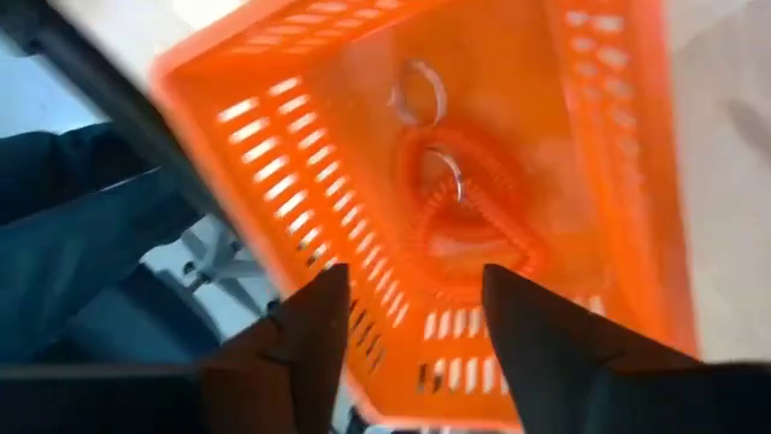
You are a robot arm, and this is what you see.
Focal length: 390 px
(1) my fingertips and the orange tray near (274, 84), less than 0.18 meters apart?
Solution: Yes
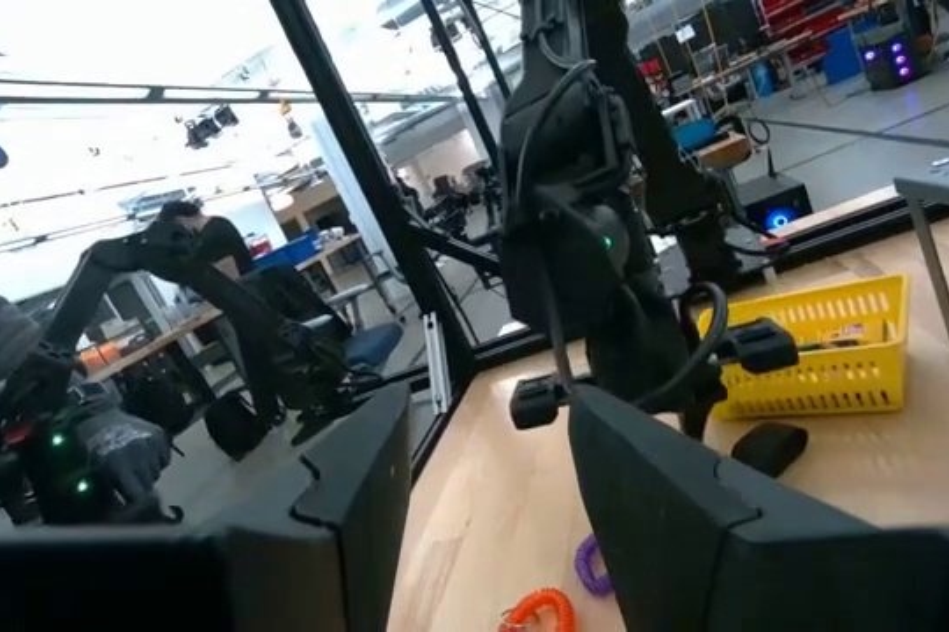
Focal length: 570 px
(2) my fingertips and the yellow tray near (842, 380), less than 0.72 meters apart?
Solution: Yes
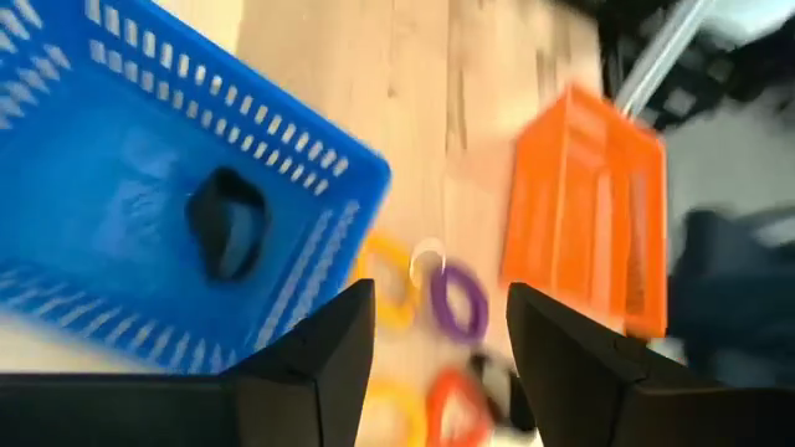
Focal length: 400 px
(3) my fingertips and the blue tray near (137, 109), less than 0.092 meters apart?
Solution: No
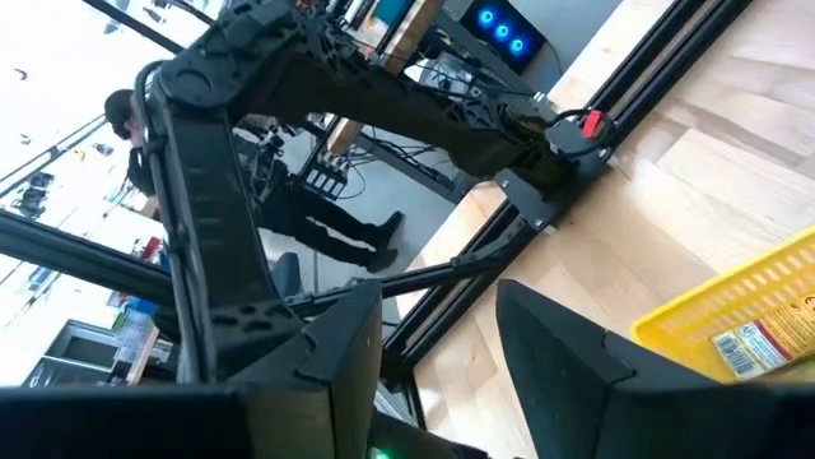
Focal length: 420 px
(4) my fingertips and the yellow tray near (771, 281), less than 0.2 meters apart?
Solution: No
